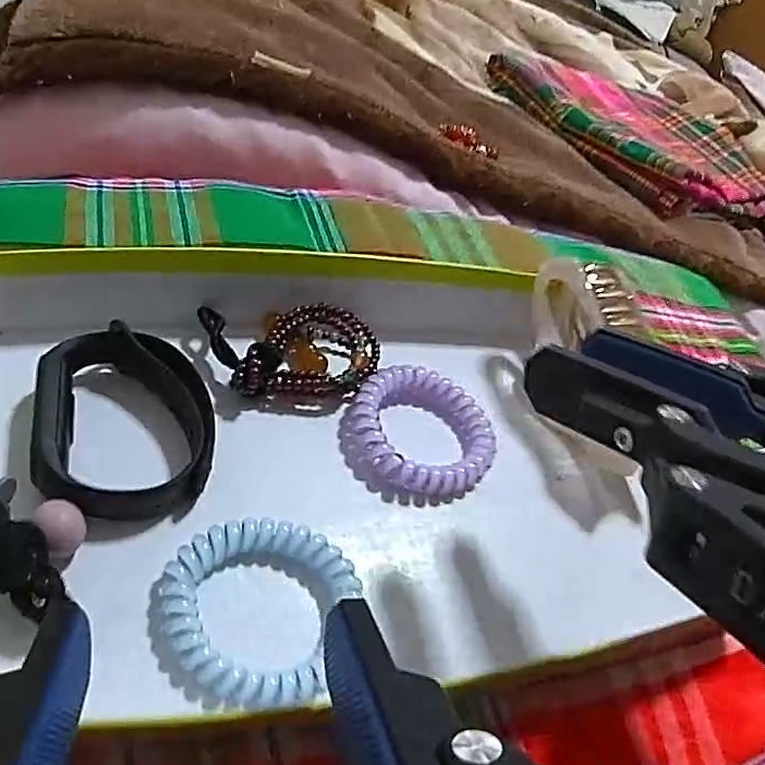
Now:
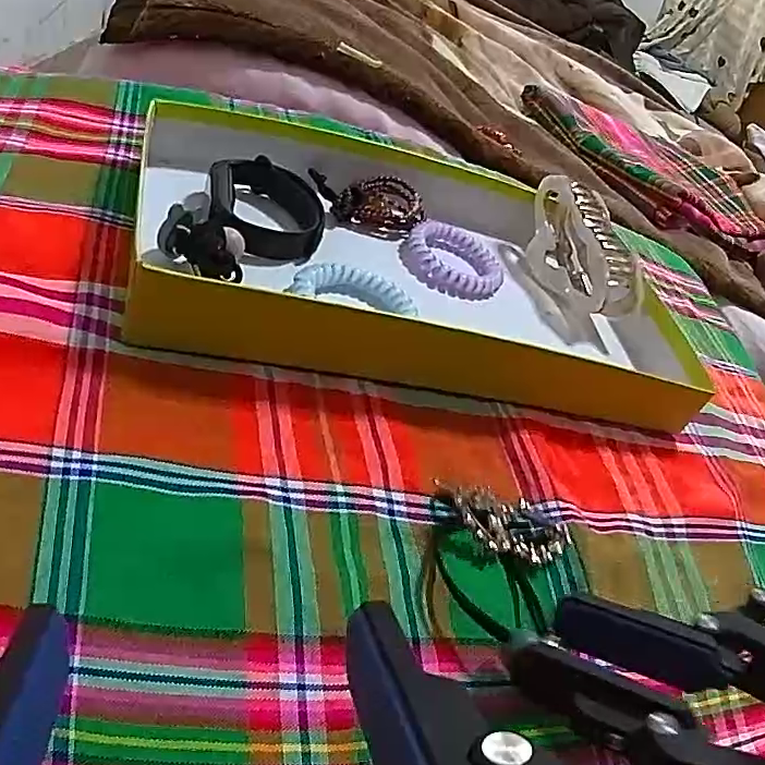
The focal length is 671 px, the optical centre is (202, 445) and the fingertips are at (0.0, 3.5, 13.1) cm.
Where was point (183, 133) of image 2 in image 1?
[6, 293]
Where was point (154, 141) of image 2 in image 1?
out of view
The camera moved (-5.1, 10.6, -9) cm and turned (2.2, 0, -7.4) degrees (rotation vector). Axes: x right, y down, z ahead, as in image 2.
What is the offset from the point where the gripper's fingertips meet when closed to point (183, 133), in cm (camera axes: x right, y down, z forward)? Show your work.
Same point in image 1: (6, 293)
Lens distortion: too large to triangulate
Depth: about 31.0 cm
Right of the camera: about -1.0 cm
Down from the camera: about -15.6 cm
Offset = (right, down, depth) - fingertips = (-1.0, -15.6, 31.0) - (0.0, 3.5, 13.1) = (-1.0, -19.1, 17.9) cm
Between the fingers? no
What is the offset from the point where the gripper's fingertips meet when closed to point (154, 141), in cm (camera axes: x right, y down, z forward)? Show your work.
Same point in image 1: out of view, so can't triangulate
Depth: about 31.1 cm
Right of the camera: about -2.4 cm
Down from the camera: about -15.3 cm
Offset = (right, down, depth) - fingertips = (-2.4, -15.3, 31.1) - (0.0, 3.5, 13.1) = (-2.4, -18.8, 18.0) cm
Between the fingers? no
